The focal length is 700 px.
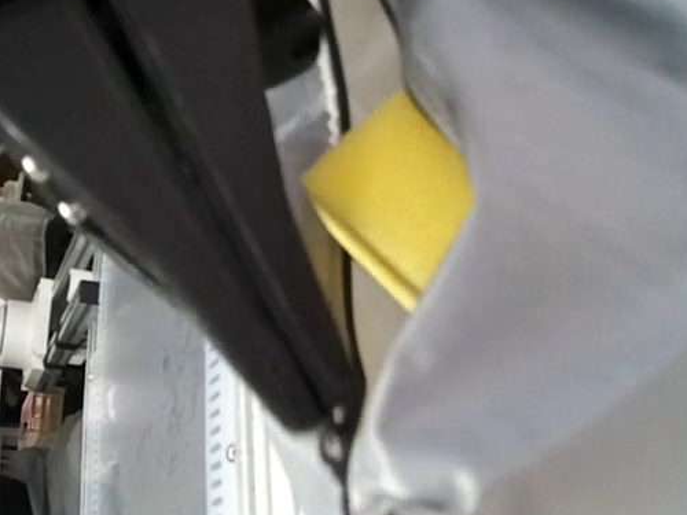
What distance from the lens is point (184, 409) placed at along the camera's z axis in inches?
18.72

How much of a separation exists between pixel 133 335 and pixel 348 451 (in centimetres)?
58.2

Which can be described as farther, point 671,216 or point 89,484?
point 89,484

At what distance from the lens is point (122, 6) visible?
94 mm

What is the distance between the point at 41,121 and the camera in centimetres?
9.1

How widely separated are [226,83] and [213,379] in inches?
14.14

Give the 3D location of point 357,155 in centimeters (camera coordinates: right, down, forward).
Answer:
(0.3, -1.8, 12.6)

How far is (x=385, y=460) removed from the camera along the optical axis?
0.09 m

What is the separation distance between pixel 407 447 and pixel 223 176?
0.04 metres

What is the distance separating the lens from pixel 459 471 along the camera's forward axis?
3.57 inches

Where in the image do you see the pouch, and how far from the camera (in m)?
[592, 250], 0.103 m

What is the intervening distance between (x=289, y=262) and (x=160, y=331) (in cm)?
48.9

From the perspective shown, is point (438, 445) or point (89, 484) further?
point (89, 484)

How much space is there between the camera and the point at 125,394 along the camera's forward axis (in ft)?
2.11

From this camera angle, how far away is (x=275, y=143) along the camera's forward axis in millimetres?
100

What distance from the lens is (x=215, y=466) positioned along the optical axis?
0.41 m

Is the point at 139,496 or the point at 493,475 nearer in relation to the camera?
the point at 493,475

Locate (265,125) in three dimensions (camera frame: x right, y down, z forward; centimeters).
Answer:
(-1.1, -1.9, 9.9)

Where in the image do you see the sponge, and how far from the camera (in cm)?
(393, 197), 12.3 cm
